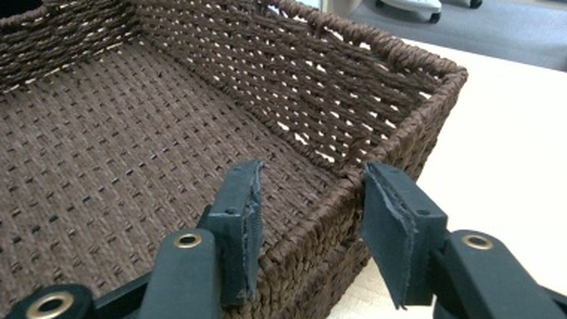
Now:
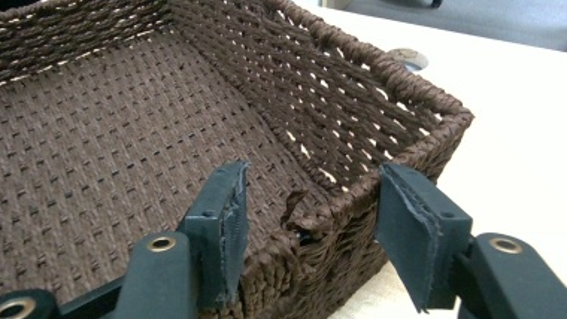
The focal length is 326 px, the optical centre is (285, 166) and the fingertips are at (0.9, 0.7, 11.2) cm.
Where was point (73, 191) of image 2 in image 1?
[74, 204]
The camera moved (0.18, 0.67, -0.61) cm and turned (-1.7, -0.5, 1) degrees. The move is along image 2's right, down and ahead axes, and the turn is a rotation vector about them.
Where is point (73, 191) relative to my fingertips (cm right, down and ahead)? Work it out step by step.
Match in image 1: (74, 204)
Lens distortion: small
Corrected for the turn = (74, 204) rotated by (1.7, 0.5, -1) degrees = (79, 198)
Parallax in y = 198 − 191 = 7 px, too small to triangulate
Depth ≈ 24.6 cm
Right of the camera ≈ -16.2 cm
Down from the camera ≈ 1.9 cm
From the fingertips = (right, down, depth) − fingertips = (-16.2, 1.9, 24.6) − (0.9, 0.7, 11.2) = (-17.1, 1.2, 13.4) cm
Between the fingers? no
